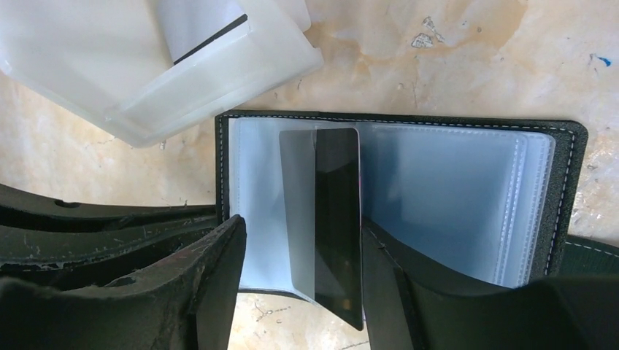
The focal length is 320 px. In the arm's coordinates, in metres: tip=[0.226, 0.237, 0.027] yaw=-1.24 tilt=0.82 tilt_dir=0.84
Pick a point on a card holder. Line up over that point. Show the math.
Card holder: at (469, 179)
Where the gripper would land: (302, 219)
Error right in the image: about 0.069 m
Error up in the image: about 0.025 m
Image right, in the arm's axes = (cos(yaw), sin(yaw)) = (cos(-1.24), sin(-1.24)) = (0.325, -0.946)
Image up, in the arm's axes = (-sin(yaw), cos(yaw)) = (0.946, 0.325)
Move = error right * image right + error up * image up = 0.069 * (0.325, -0.946) + 0.025 * (0.946, 0.325) = (0.046, -0.057) m
Target = tip + move = (0.226, 0.237) + (0.046, -0.057) = (0.272, 0.180) m
Distance to move = sqrt(0.046^2 + (-0.057)^2) = 0.073 m
Lined up before moving (within 0.02 m)? 0.073 >= 0.02, so no
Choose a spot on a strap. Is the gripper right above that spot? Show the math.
Strap: at (590, 255)
Where the gripper would land: (302, 219)
Error right in the image: about 0.111 m
Error up in the image: about -0.001 m
Image right, in the arm's axes = (cos(yaw), sin(yaw)) = (cos(-1.24), sin(-1.24)) = (0.325, -0.946)
Image up, in the arm's axes = (-sin(yaw), cos(yaw)) = (0.946, 0.325)
Move = error right * image right + error up * image up = 0.111 * (0.325, -0.946) + (-0.001) * (0.946, 0.325) = (0.035, -0.105) m
Target = tip + move = (0.226, 0.237) + (0.035, -0.105) = (0.261, 0.132) m
Distance to move = sqrt(0.035^2 + (-0.105)^2) = 0.111 m
Lined up (within 0.02 m)? 0.111 >= 0.02, so no
